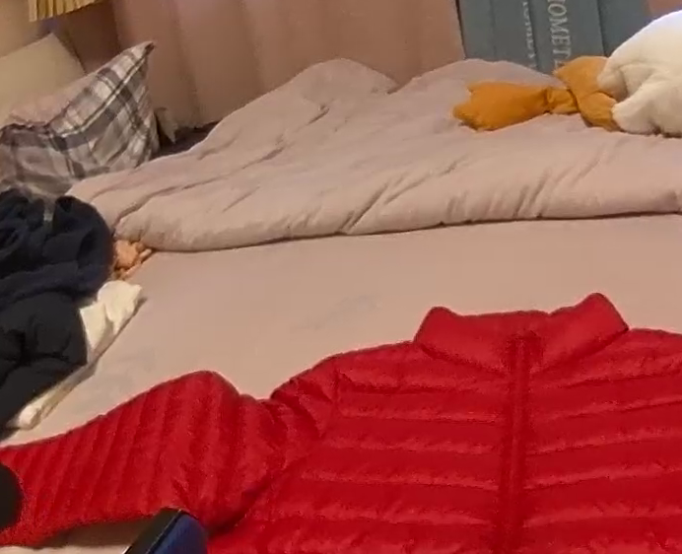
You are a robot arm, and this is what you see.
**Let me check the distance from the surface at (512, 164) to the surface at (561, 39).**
Roughly 75cm.

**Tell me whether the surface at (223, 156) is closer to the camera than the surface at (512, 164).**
No

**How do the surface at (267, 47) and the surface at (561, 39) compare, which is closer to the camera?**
The nearer one is the surface at (561, 39).

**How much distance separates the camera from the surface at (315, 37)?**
It's roughly 158cm from the lens.

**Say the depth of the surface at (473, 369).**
Close to 51cm.

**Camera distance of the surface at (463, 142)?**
Close to 99cm.

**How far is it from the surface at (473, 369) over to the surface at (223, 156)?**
My estimate is 88cm.

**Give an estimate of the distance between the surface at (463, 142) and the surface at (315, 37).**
It comes to 78cm.

